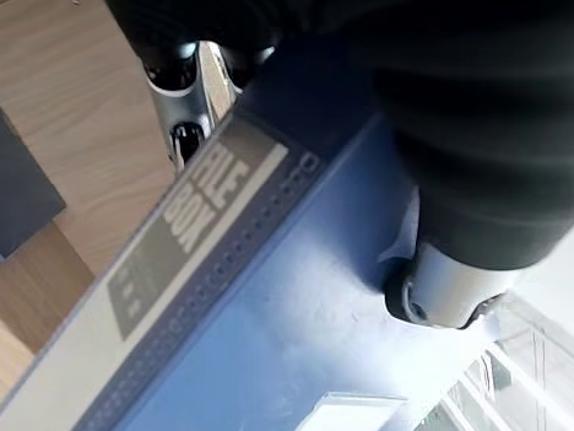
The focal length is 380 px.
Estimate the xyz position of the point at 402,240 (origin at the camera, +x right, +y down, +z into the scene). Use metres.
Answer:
(0.028, 0.006, 0.092)

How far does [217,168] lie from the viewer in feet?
0.28

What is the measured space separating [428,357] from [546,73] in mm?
136

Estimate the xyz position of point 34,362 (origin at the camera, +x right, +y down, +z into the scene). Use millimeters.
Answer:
(-67, 39, 100)

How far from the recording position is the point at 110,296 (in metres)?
0.09

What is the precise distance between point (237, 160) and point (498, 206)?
50 millimetres

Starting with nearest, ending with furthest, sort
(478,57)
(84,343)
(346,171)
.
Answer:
(478,57) < (346,171) < (84,343)

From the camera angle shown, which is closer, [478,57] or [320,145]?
[478,57]

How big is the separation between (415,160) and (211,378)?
61 mm

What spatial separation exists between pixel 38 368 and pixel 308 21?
10.3 cm

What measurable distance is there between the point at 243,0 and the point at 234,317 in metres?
0.06

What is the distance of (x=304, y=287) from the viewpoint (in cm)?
8.2

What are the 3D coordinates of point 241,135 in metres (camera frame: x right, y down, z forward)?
(-0.010, -0.017, 0.085)

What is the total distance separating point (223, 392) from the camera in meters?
0.09

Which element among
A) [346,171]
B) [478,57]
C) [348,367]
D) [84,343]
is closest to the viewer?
[478,57]

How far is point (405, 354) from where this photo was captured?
13.8 centimetres

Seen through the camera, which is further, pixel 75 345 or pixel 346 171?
pixel 75 345

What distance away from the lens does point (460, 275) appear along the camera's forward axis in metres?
0.08

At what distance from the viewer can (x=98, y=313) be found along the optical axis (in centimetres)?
9.2

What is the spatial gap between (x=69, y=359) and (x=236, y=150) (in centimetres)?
6.5

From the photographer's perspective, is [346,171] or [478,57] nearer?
[478,57]

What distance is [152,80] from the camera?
0.402 ft

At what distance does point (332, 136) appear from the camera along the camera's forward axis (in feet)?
0.23
